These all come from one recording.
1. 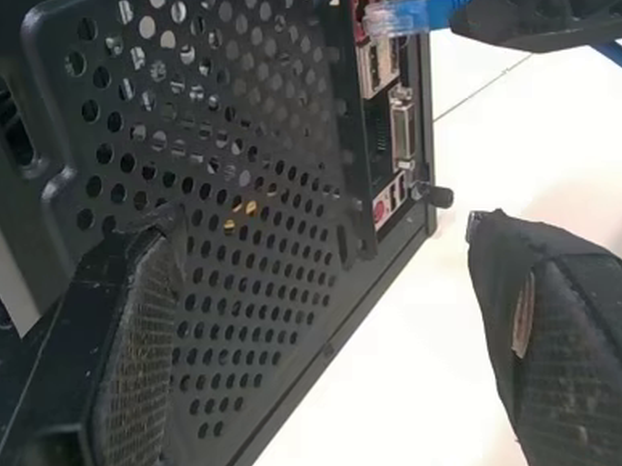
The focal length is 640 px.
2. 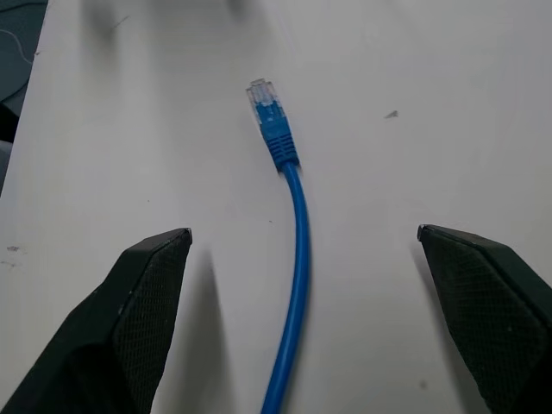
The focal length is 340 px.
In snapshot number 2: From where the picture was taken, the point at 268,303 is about eleven centimetres away.
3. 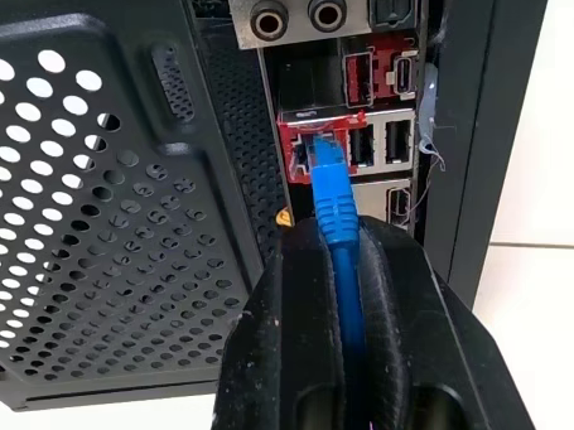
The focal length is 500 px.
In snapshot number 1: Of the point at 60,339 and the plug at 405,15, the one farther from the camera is the plug at 405,15.
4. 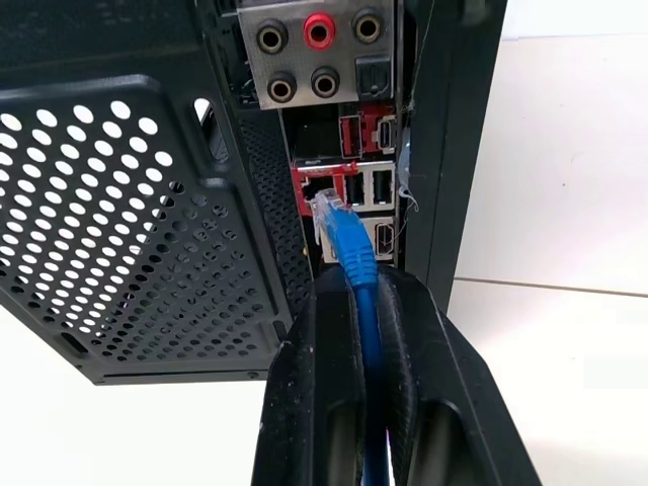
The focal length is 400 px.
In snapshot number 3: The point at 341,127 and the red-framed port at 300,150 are one centimetre apart.
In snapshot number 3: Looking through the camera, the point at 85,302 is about sixteen centimetres away.
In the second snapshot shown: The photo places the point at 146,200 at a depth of fourteen centimetres.
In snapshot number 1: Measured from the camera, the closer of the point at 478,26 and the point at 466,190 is the point at 478,26.
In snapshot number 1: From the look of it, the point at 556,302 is seven centimetres from the camera.
